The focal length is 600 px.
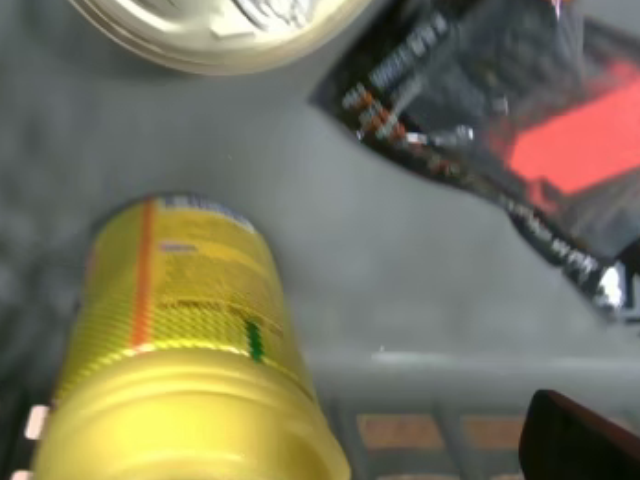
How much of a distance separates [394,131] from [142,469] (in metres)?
0.107

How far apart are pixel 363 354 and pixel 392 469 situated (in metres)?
0.038

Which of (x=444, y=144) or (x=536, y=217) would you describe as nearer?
(x=444, y=144)

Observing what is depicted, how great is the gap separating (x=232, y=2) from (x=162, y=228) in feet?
0.185

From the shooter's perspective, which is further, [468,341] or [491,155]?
[468,341]

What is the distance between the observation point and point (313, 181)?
0.576 feet

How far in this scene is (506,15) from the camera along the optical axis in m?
0.145

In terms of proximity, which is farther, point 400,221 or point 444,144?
point 400,221

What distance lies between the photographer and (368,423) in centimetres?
19.8

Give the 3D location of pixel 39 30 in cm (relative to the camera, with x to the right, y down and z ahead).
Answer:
(-7.0, -5.3, 13.9)

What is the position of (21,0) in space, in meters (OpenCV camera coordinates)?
(-0.073, -0.059, 0.135)

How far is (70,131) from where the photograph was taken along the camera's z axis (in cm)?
15.3

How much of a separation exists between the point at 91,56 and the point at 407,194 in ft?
0.324

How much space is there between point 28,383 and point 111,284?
7.4 centimetres

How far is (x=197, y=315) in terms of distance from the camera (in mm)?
114

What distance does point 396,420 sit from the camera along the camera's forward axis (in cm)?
20.2

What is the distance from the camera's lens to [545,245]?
7.92 inches

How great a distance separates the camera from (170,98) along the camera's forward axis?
0.155 meters

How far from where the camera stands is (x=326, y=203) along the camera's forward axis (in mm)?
180

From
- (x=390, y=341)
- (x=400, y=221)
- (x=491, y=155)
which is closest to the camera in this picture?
(x=491, y=155)

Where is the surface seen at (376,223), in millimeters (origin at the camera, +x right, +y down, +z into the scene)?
(16, -5, 187)

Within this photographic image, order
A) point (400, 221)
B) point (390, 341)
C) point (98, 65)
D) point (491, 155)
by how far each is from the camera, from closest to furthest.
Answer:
1. point (98, 65)
2. point (491, 155)
3. point (400, 221)
4. point (390, 341)

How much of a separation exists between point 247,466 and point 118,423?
0.022 metres
